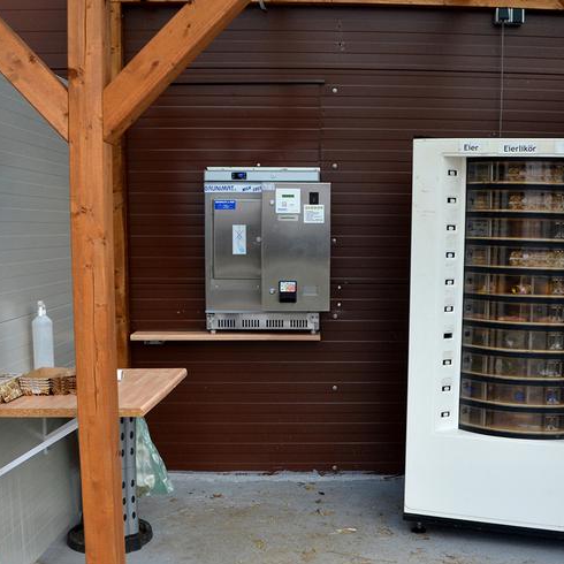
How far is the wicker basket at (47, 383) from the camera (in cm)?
303.3
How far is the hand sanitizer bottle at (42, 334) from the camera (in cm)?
336.3
